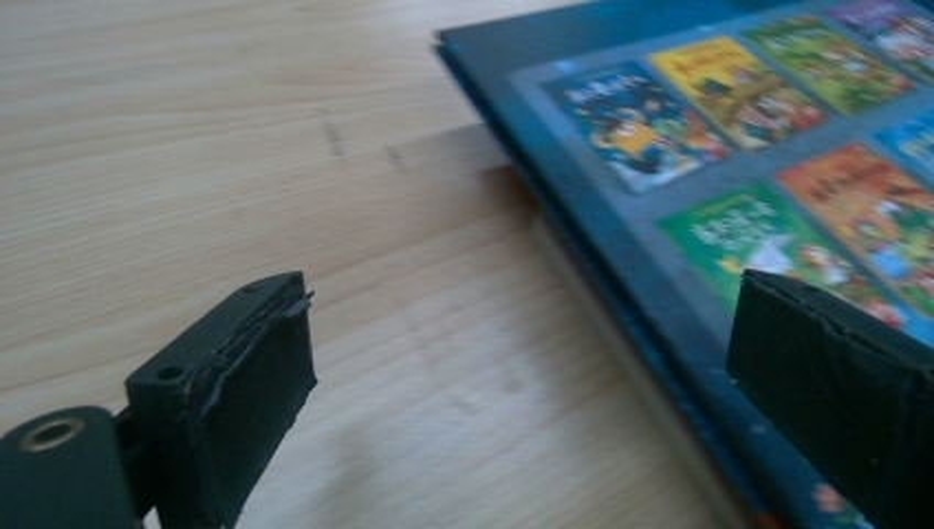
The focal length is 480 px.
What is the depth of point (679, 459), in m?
0.138
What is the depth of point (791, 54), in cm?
17.7
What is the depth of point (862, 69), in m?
0.175
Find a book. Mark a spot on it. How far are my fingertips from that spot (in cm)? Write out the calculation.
Where the fingertips would meet: pixel (511, 291), depth ~ 11.2 cm
Book: pixel (835, 69), depth ~ 17.4 cm
Forward = object depth - fingertip depth = 17.4 - 11.2 = 6.2 cm
Right of the fingertips ~ 12.6 cm
Down from the fingertips ~ -7.8 cm
Straight-line distance = sqrt(forward**2 + right**2 + down**2) = sqrt(6.2**2 + 12.6**2 + (-7.8)**2) = 16.1 cm
